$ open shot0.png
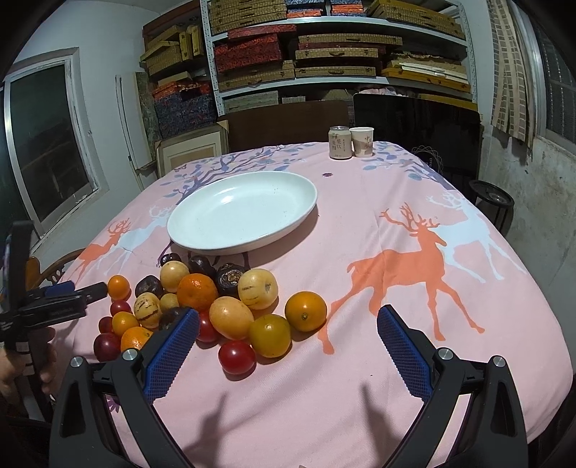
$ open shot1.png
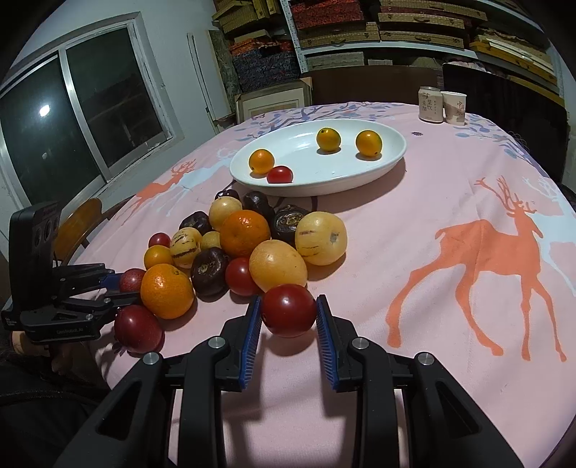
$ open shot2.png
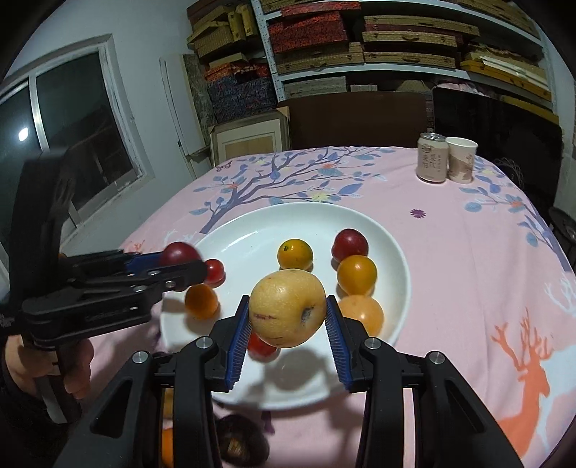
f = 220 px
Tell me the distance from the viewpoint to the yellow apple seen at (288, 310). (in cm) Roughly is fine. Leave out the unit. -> 9
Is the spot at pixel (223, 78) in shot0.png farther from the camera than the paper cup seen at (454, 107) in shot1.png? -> yes
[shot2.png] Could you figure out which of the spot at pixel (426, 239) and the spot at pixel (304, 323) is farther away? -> spot at pixel (426, 239)
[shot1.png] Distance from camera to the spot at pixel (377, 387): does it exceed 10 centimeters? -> no
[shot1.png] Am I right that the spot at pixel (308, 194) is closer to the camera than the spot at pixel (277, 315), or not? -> no
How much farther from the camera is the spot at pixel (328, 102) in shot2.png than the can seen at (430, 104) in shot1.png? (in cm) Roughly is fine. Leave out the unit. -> 72
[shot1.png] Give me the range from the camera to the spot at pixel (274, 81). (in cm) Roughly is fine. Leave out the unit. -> 136
